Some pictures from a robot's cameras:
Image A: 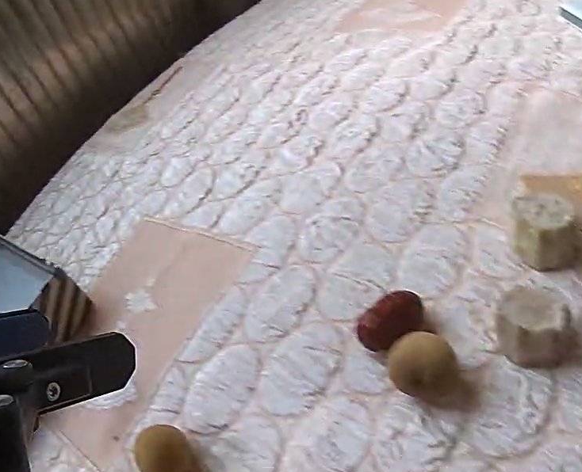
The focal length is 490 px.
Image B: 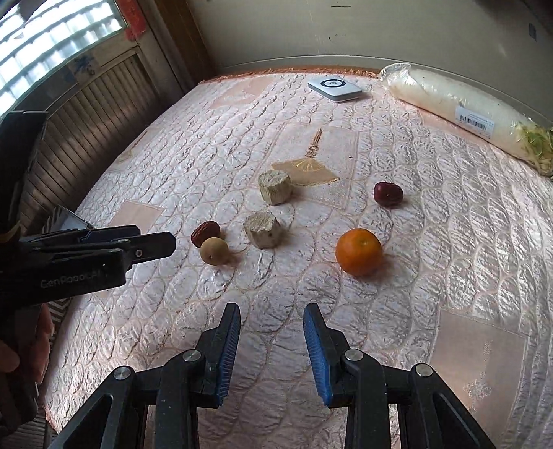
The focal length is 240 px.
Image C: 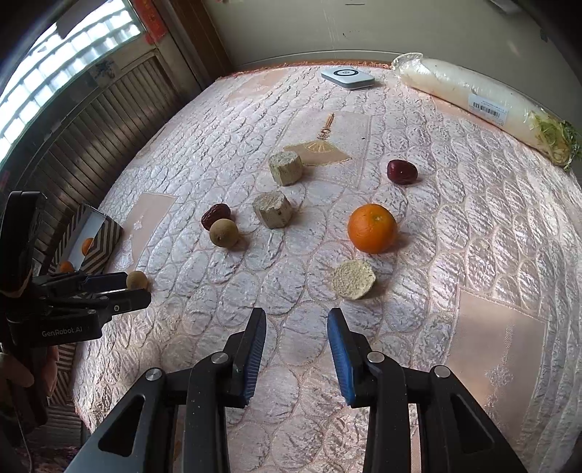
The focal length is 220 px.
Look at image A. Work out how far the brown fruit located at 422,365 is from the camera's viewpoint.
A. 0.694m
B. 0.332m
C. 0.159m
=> C
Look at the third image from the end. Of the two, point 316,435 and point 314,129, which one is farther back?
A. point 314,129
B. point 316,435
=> A
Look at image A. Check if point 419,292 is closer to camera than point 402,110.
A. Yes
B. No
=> A
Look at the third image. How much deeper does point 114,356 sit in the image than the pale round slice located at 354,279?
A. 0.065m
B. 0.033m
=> B
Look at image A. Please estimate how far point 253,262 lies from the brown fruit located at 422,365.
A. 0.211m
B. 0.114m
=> B
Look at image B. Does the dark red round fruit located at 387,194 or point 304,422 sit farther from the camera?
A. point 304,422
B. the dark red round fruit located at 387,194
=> B
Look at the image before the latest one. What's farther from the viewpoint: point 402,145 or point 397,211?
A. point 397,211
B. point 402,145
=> B
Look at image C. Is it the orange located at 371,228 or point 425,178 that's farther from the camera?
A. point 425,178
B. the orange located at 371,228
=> A
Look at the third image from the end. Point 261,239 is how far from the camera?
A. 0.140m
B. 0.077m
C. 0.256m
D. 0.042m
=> C
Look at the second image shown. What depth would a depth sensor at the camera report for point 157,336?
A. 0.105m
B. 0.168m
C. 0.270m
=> B
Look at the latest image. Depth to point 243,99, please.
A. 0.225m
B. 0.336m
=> B
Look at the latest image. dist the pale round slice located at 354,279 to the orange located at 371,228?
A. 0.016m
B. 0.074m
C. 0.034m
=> C
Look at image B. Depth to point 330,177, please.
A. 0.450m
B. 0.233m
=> B
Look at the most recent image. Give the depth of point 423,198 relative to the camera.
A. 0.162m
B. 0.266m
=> A
